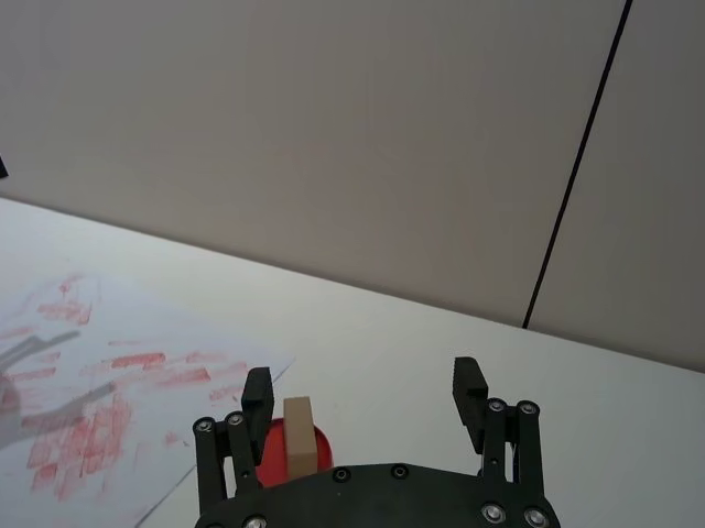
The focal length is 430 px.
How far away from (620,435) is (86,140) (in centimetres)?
66.9

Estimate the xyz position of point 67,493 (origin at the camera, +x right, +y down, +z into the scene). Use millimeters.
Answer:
(-182, 146, 272)

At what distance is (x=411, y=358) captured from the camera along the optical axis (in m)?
0.408

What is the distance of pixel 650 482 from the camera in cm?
32.3

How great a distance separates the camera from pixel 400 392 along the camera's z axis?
0.372 meters

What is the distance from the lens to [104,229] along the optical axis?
57.3 cm

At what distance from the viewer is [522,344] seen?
434 mm

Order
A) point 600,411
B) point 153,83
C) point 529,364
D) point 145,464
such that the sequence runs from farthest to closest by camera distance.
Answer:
1. point 153,83
2. point 529,364
3. point 600,411
4. point 145,464

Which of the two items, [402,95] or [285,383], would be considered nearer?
[285,383]

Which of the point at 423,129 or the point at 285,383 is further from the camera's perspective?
the point at 423,129

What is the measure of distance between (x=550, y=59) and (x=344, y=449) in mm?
364

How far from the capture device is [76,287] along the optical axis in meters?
0.455

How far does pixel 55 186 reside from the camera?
0.594 metres

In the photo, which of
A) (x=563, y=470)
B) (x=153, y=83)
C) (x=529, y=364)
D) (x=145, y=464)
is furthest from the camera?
(x=153, y=83)

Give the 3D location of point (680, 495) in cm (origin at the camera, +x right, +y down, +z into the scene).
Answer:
(23.9, 17.0, 31.6)

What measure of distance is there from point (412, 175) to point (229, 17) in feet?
0.805

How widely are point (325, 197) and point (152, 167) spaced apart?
9.06 inches

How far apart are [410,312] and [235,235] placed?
0.239 meters

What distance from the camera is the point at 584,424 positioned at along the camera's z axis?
363 mm

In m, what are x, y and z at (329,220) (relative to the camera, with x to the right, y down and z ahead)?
(-0.028, -0.050, 0.494)

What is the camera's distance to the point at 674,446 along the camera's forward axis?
35.0 centimetres

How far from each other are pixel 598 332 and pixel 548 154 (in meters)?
0.198

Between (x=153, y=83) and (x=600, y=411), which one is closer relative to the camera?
(x=600, y=411)
